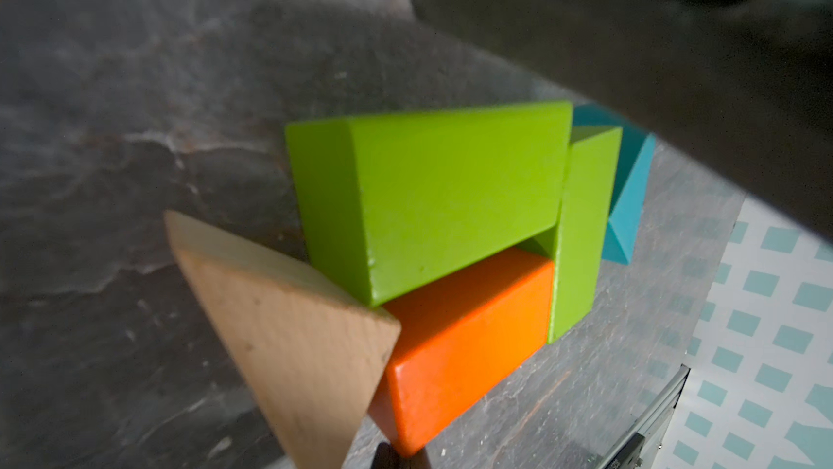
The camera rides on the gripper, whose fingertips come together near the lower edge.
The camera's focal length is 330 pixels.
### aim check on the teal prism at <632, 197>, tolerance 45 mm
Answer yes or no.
no

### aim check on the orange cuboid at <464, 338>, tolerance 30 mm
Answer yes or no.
no

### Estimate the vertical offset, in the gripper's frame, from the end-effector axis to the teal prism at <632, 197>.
60 mm up

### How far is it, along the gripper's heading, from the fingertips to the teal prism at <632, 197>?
approximately 52 mm

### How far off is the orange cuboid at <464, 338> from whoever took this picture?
approximately 79 mm

